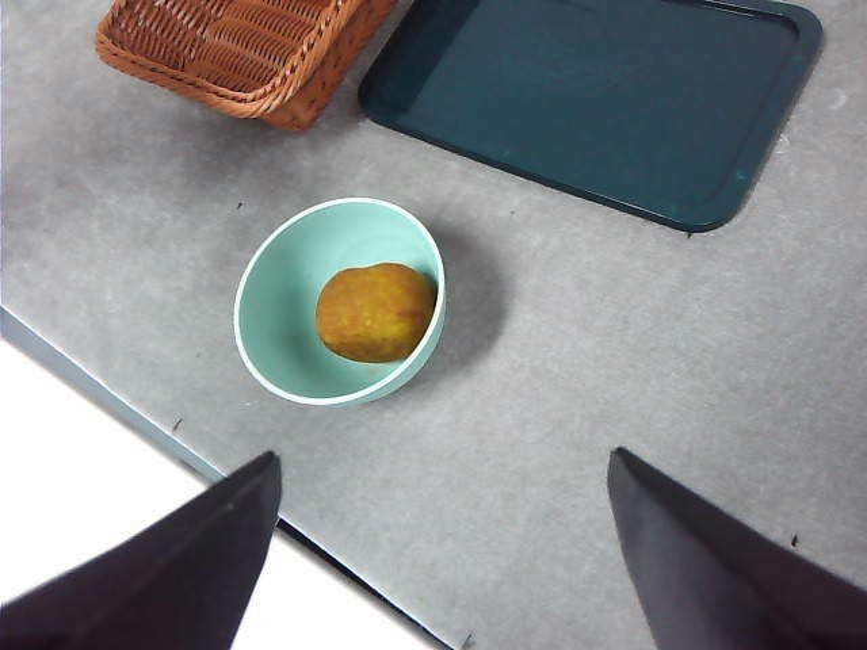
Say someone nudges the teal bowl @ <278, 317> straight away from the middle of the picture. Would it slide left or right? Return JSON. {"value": "left"}
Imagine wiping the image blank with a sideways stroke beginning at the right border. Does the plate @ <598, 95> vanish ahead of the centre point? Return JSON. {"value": "yes"}
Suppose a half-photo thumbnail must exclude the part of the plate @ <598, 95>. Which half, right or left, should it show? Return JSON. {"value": "left"}
